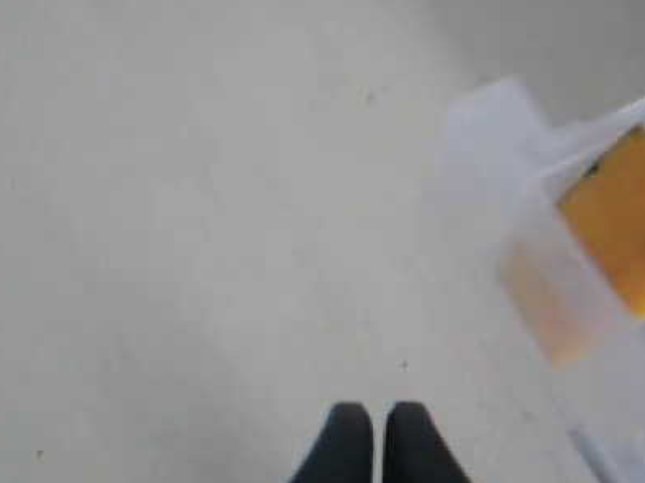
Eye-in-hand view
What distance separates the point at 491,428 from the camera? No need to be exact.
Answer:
~0.32 meters
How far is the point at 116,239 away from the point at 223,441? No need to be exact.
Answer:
~0.09 meters
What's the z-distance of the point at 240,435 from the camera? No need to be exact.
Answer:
~0.30 meters
